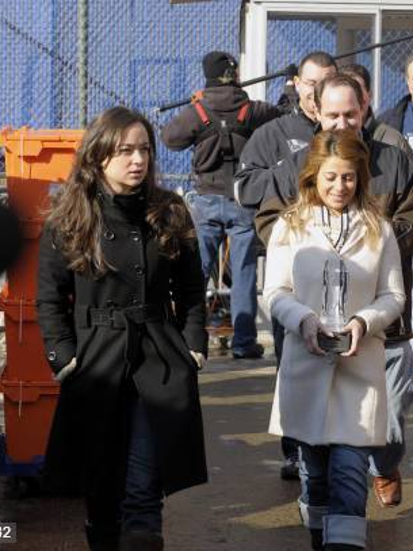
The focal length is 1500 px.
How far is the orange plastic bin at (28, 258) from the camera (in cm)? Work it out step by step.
Opposite edges: (28, 220), (19, 300)
Real size ≈ 37.1 cm
Size in the image = sqrt((28 - 19)^2 + (300 - 220)^2) = 81 px
Depth = focal length * real size / size in the image = 1500 * 37.1 / 81 = 687.0 cm
